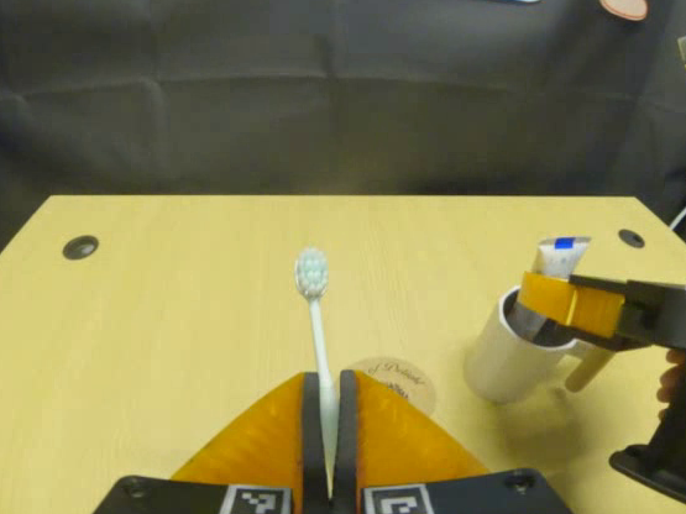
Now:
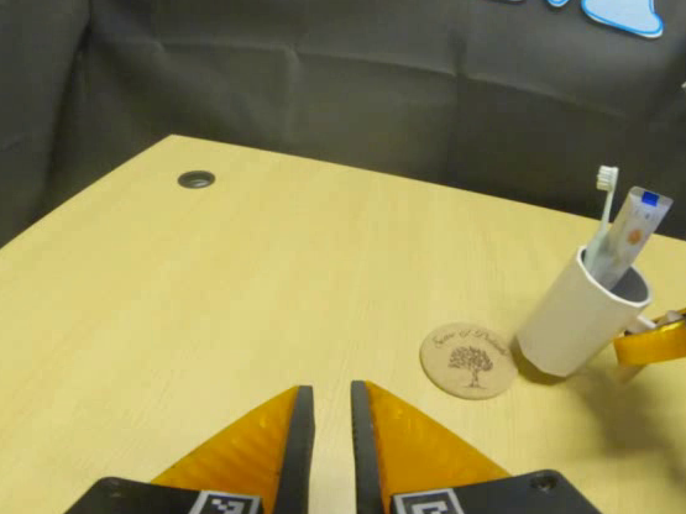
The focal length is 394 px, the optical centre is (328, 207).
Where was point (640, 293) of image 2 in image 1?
moved
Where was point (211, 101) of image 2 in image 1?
[75, 153]
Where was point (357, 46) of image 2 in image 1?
[219, 62]
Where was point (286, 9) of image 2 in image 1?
[135, 35]
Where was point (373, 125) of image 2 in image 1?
[254, 145]
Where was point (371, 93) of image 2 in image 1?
[244, 111]
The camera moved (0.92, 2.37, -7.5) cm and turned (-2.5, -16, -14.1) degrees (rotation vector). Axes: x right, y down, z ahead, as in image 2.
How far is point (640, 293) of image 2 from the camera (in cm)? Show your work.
Match in image 1: it moved, so can't triangulate
Depth ≈ 27.3 cm
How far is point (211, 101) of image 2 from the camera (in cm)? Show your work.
Match in image 1: (75, 153)
Lens distortion: too large to triangulate
Depth ≈ 83.7 cm
